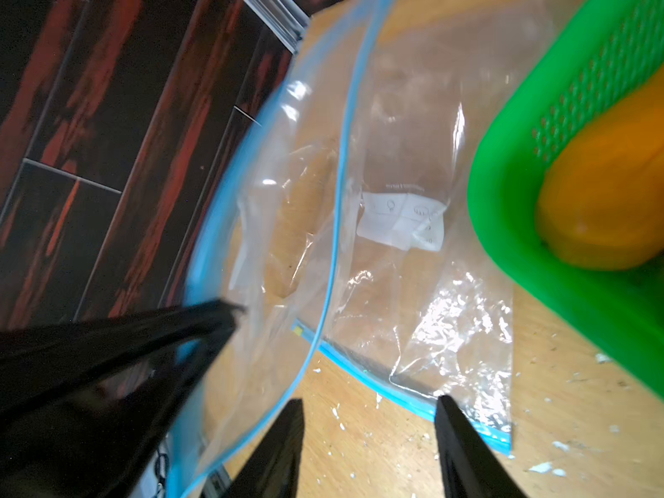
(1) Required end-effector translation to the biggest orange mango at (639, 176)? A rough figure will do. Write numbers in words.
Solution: right fourteen centimetres, up six centimetres, forward eight centimetres
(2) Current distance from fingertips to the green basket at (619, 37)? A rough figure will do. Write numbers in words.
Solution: twenty-two centimetres
